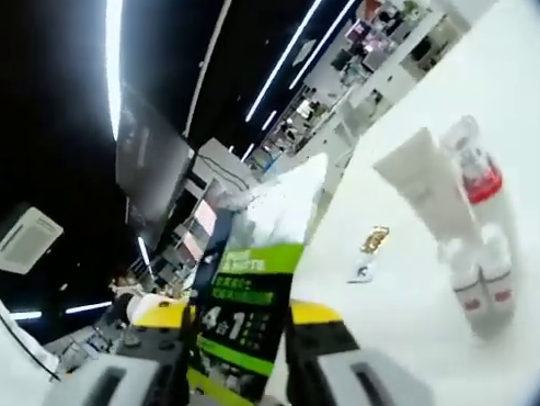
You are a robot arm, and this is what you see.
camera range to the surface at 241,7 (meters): 2.37
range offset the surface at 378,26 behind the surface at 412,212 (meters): 2.55
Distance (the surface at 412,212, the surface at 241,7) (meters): 3.47
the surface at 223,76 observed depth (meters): 3.60
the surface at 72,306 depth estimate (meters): 3.74
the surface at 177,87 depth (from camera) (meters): 2.80
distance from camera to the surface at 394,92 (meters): 1.83
